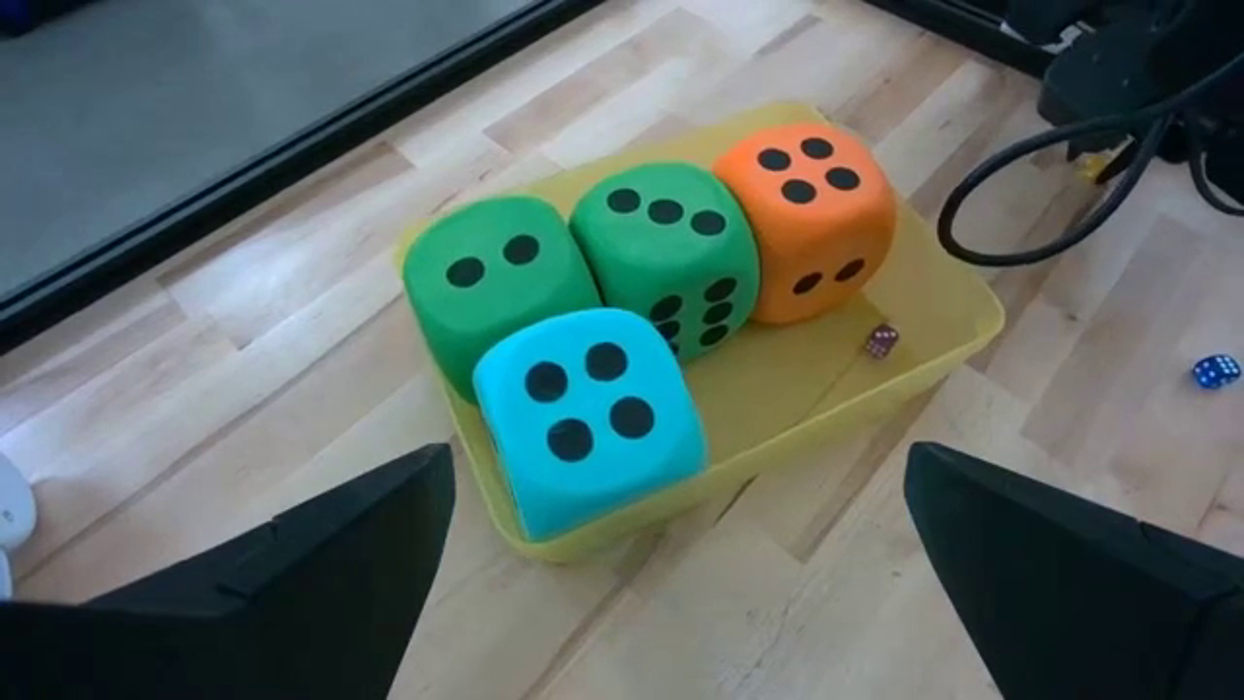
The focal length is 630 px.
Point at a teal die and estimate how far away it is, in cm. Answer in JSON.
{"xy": [586, 417], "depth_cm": 24.0}
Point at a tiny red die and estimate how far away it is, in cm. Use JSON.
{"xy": [879, 339], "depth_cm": 34.7}
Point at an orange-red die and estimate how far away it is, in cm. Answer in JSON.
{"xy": [807, 203], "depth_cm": 30.7}
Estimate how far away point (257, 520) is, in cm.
30.9
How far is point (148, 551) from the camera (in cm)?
30.1
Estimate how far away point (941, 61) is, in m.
0.496
